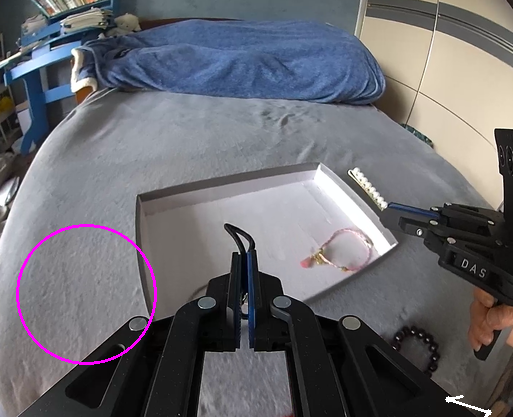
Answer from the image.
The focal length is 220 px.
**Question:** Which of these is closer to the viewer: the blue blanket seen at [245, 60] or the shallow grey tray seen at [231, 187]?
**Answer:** the shallow grey tray

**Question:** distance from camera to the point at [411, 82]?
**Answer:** approx. 1096mm

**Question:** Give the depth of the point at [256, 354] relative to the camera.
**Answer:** approx. 174mm

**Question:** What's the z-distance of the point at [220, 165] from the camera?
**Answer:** approx. 388mm

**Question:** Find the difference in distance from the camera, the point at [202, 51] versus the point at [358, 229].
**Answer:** approx. 405mm

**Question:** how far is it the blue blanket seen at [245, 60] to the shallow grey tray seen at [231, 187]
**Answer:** approx. 689mm

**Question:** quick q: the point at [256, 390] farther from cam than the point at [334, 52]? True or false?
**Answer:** false

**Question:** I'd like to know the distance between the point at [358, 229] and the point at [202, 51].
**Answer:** approx. 854mm

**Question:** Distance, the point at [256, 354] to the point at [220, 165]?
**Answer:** approx. 309mm

